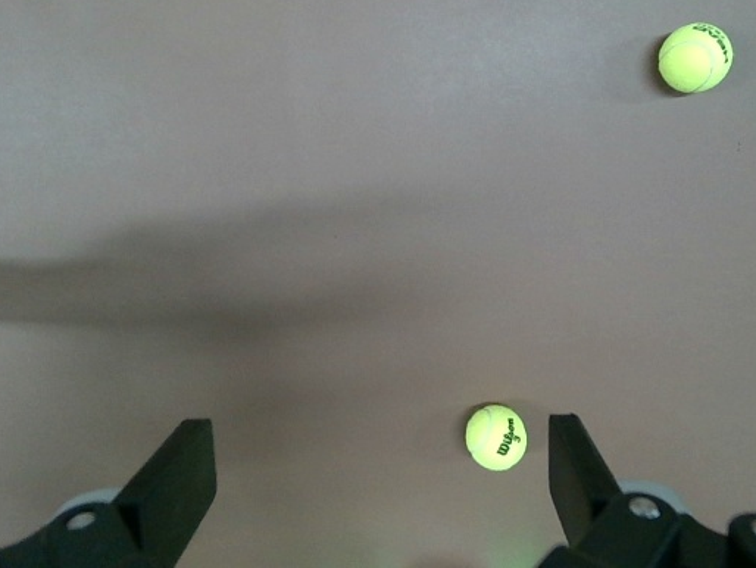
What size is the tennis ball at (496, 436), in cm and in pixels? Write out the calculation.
Physical size: about 7.1 cm
Edge pixels: (496, 403), (496, 471)
Apparent size = 471 - 403 = 68 px
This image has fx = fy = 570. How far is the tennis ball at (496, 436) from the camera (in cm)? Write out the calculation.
Depth = focal length * physical size / apparent size = 570 * 7.1 / 68 = 59.5 cm
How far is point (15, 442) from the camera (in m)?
0.694
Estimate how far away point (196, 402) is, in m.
0.681
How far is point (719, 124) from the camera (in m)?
0.610
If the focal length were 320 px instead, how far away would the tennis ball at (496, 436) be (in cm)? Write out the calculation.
Depth = focal length * physical size / apparent size = 320 * 7.1 / 68 = 33.4 cm
